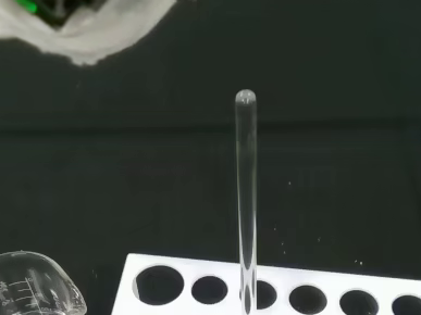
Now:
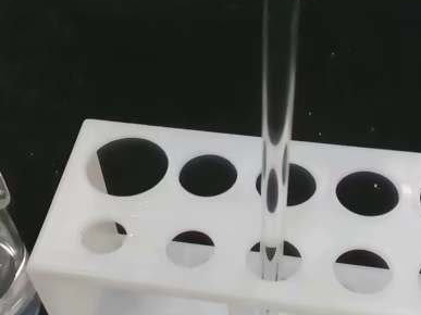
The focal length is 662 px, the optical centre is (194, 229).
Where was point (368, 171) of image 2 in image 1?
[308, 285]
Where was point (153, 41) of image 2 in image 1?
[160, 174]
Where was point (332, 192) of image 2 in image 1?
[286, 299]
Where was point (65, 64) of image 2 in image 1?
[97, 193]
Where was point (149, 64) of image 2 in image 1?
[158, 191]
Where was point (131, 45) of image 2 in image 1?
[143, 176]
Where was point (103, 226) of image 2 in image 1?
out of view
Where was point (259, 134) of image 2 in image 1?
[240, 243]
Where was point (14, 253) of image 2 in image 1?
out of view
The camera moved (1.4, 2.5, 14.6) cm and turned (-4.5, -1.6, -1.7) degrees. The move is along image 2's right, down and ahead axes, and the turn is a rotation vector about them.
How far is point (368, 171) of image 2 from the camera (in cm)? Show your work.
Same point in image 1: (308, 285)
Lens distortion: small
Corrected for the turn = (308, 285) rotated by (4.5, 1.6, 1.7) degrees = (326, 237)
Parallax in y = 237 − 171 = 66 px
Pixels from centre = 237 − 229 = 8 px
Depth = (focal length × move down − pixels from centre × move ahead) ÷ parallax = (662 × 2.5 − 8 × 14.6) ÷ 66 = (1655 − 116.8) ÷ 66 = 1538.2 ÷ 66 = 23.3 cm
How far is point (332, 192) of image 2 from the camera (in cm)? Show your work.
Same point in image 1: (286, 299)
Lens distortion: small
Corrected for the turn = (286, 299) rotated by (4.5, 1.6, 1.7) degrees = (303, 250)
Parallax in y = 250 − 192 = 58 px
Pixels from centre = 250 − 229 = 21 px
Depth = (focal length × move down − pixels from centre × move ahead) ÷ parallax = (662 × 2.5 − 21 × 14.6) ÷ 58 = (1655 − 306.6) ÷ 58 = 1348.4 ÷ 58 = 23.2 cm
